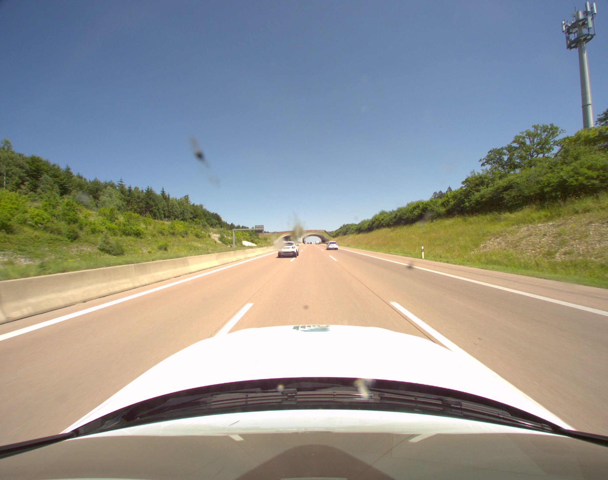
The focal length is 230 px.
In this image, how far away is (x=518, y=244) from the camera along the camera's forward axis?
1542cm

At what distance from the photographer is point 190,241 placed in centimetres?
6440

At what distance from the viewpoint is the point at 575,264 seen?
10457 mm

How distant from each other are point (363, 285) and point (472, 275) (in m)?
5.06

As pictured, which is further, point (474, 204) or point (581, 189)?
point (474, 204)

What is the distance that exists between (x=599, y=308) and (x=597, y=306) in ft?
0.35

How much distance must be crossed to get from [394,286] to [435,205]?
124 feet

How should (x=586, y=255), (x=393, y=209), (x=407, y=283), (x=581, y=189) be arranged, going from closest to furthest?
(x=407, y=283) < (x=586, y=255) < (x=581, y=189) < (x=393, y=209)

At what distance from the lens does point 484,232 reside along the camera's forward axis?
1987 cm

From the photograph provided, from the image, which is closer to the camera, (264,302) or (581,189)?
(264,302)

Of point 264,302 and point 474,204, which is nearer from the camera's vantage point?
point 264,302

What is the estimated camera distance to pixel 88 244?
3369 centimetres

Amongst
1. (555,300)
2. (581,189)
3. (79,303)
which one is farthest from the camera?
(581,189)

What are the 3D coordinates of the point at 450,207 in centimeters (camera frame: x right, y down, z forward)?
(2043, -438, 3262)

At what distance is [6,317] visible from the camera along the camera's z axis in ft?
14.9

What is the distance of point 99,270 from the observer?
22.3 feet

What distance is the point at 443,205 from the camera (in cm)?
3584

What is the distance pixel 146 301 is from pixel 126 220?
54.0 metres

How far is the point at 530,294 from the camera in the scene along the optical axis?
20.1 feet

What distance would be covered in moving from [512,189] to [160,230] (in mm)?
63544

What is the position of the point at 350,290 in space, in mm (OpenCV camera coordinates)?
(1292, 1561, 6967)

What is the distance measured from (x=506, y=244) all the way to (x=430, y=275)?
11542mm

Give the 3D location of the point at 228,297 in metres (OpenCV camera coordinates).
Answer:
(-2.24, 1.62, 6.35)
